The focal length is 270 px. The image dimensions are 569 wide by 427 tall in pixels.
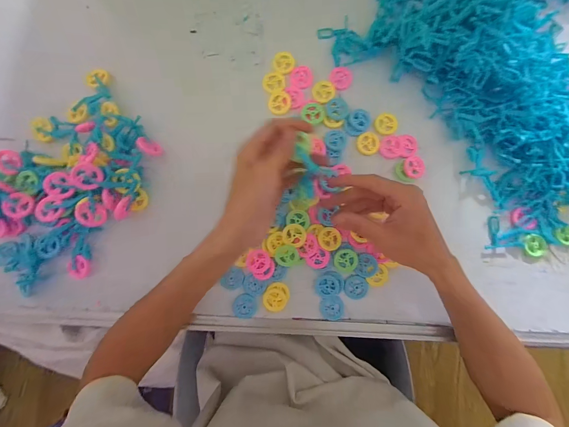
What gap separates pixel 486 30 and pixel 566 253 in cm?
30.0

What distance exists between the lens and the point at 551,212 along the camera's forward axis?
13.47 inches

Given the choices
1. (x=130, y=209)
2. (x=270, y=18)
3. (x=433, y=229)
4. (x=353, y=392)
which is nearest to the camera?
(x=433, y=229)

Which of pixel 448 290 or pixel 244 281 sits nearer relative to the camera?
pixel 448 290

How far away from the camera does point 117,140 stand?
0.32 metres

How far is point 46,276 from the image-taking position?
327 millimetres

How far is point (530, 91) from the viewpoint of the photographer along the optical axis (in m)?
0.31

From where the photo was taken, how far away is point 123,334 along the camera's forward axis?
0.898ft

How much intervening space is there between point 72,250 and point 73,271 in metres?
0.03

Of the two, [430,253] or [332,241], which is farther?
[332,241]

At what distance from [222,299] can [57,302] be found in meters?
0.21

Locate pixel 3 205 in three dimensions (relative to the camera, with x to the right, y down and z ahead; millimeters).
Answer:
(-326, -10, 308)

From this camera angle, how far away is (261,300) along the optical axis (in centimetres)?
33.5

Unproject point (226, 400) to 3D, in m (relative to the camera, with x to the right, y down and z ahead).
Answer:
(-0.075, 0.241, 0.342)

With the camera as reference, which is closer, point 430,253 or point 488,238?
point 430,253

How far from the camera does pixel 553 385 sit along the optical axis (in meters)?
0.89

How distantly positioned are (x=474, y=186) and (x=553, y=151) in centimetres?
8.8

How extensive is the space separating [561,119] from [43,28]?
2.207 ft

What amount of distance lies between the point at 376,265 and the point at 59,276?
0.40 meters

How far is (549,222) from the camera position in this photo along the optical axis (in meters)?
0.34

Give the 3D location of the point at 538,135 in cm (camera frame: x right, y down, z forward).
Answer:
(30.2, -9.3, 31.6)

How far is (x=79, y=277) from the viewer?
1.080ft

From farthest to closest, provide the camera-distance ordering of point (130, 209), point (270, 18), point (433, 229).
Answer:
point (270, 18)
point (130, 209)
point (433, 229)
